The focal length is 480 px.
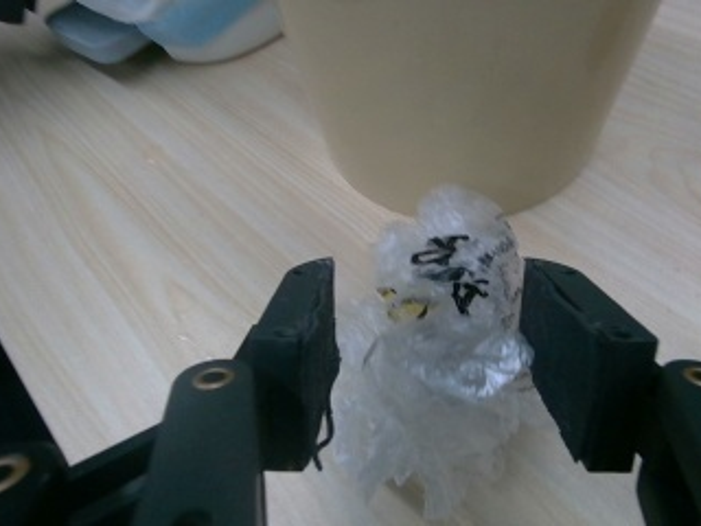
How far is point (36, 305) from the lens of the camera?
0.216 metres

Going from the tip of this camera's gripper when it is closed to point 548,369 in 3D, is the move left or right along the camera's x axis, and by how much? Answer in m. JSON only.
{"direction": "right", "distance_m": 0.019}

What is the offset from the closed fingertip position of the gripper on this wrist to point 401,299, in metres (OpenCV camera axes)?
(-0.005, 0.002, -0.001)

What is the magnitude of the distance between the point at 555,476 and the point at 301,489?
0.081m

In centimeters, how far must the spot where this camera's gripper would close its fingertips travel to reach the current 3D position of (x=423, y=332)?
1.1

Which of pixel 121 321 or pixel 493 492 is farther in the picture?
pixel 121 321

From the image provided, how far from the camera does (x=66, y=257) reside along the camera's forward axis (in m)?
0.229

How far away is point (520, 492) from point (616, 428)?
0.086 m

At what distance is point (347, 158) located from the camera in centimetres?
20.4

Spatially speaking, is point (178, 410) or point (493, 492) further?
point (493, 492)

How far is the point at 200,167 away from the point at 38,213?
82 mm

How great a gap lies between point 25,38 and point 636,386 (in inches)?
16.75

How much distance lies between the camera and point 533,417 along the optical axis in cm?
15.3

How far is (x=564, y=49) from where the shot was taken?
135mm

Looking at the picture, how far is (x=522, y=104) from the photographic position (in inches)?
5.95

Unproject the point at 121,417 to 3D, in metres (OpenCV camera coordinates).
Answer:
(-0.084, 0.057, 0.181)

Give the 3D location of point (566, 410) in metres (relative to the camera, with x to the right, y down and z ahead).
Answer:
(0.037, 0.026, 0.079)

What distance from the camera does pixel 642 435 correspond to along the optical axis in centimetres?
6.9

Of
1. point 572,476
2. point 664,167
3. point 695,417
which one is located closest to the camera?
point 695,417

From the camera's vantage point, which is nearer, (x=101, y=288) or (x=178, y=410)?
(x=178, y=410)

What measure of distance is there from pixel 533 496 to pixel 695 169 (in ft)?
0.519

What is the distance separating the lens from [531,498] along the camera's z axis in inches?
5.60

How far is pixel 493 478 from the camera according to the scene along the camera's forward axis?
146 mm

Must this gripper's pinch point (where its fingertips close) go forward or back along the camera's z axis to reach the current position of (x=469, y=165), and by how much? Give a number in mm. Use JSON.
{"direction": "forward", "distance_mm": 63}

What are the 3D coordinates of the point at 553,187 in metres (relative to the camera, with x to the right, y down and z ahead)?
(0.086, -0.032, 0.195)

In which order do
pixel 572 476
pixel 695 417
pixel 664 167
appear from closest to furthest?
pixel 695 417
pixel 572 476
pixel 664 167

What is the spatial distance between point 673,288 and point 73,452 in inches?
8.99
